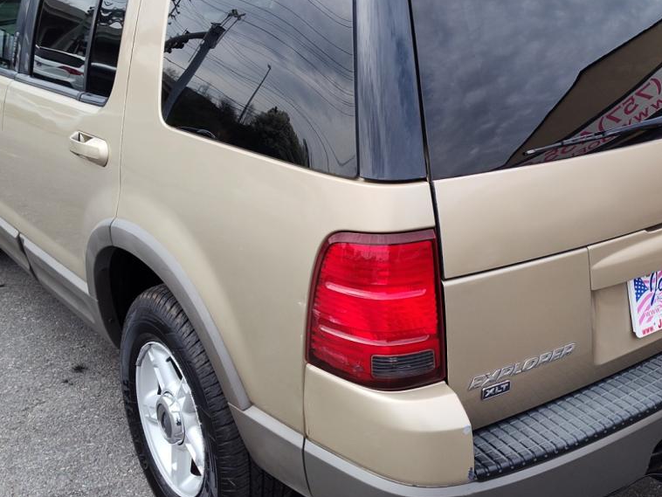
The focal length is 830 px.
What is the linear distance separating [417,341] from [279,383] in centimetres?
42

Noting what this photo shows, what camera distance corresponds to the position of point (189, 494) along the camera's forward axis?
2768mm

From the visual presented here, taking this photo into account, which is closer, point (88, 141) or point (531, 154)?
point (531, 154)

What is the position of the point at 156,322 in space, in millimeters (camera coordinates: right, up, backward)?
(-508, -215, -2583)

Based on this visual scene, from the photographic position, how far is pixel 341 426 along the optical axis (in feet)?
6.55

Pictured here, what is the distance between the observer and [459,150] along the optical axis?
6.15ft

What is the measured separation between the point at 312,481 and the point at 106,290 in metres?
1.23

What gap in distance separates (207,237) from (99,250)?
740 millimetres

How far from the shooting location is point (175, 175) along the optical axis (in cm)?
243

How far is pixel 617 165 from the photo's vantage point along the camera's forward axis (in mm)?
2042

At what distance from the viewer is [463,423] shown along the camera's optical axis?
73.9 inches

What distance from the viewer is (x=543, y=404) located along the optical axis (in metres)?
2.11

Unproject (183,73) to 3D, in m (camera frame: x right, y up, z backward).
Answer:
(-0.42, 0.51, -2.44)

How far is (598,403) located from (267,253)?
937 millimetres

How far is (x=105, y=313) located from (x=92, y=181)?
18.9 inches

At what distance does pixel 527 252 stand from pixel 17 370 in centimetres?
281

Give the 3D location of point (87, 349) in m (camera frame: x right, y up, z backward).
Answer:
(-1.12, -0.46, -4.13)

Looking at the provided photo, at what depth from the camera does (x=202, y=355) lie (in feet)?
7.97

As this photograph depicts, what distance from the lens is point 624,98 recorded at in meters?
2.10

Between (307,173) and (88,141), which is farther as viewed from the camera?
(88,141)

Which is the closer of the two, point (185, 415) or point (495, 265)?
point (495, 265)
